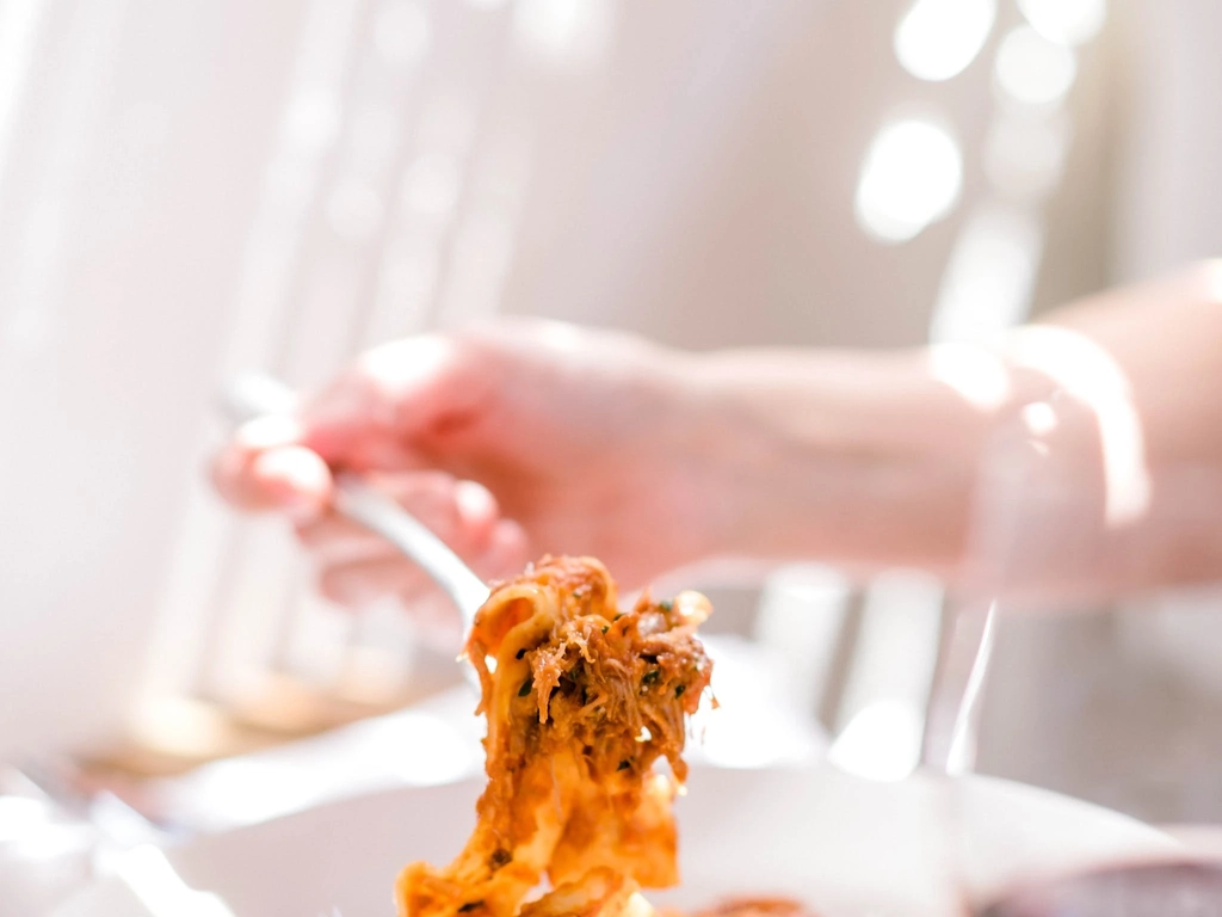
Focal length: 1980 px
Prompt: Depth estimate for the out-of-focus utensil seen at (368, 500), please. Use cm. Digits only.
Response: 69.3

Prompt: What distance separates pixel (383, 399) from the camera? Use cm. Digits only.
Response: 73.1

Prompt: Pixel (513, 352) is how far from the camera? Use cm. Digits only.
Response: 76.7

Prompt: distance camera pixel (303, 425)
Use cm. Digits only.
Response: 72.1

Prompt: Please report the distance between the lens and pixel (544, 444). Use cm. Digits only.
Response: 78.9

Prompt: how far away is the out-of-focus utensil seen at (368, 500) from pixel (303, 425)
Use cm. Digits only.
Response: 4.7

